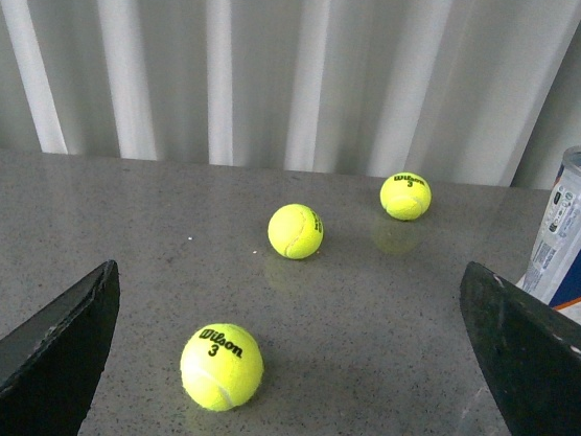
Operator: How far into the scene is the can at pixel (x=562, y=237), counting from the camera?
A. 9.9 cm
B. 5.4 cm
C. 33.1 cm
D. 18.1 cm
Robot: C
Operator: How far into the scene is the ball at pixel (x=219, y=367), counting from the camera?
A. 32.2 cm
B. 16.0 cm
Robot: A
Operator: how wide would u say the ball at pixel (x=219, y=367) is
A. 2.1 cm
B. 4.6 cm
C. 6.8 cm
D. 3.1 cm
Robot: C
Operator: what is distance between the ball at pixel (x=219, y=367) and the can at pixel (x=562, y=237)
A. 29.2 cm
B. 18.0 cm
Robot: A
